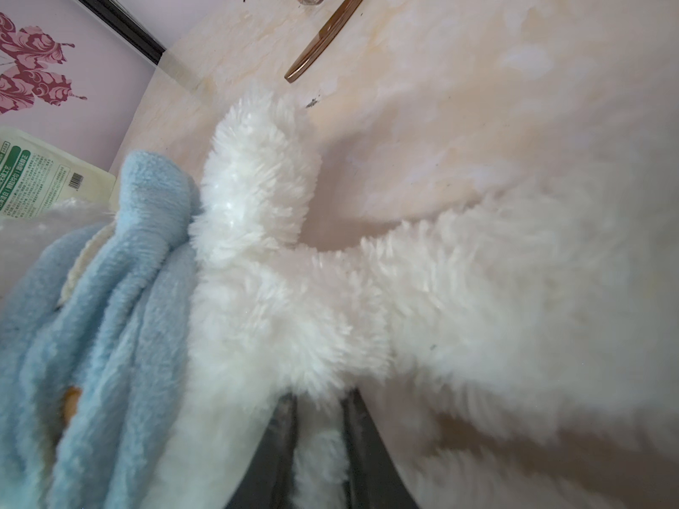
Q1. Depth ordering question: the surface at x=250, y=50 in front of the shirt at x=108, y=309 relative to the camera? Return a boolean.
A1. False

Q2. The surface at x=186, y=57 and the surface at x=187, y=96: which one is nearer to the camera?
A2. The surface at x=187, y=96

Q3. Can you tell me which is farther away, the surface at x=604, y=60 or the surface at x=568, y=452?
A3. The surface at x=604, y=60

Q4. I'd like to know the distance between the surface at x=568, y=452 and the shirt at x=108, y=309. No need to be exact.
A4. About 16 centimeters

Q5. From this vantage point, how far off is the surface at x=433, y=429? No need to be exact.
A5. About 11 centimeters

